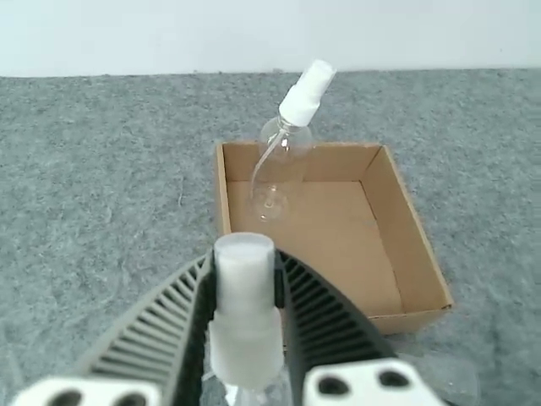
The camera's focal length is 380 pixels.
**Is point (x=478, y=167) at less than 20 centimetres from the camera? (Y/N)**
N

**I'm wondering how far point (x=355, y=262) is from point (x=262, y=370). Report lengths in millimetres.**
approx. 247 millimetres

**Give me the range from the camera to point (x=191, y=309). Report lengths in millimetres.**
approx. 99 millimetres

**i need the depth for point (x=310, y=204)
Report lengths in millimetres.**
approx. 402 millimetres

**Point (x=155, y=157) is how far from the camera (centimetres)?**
approx. 40.8 centimetres

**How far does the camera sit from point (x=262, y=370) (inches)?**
approx. 5.4 inches

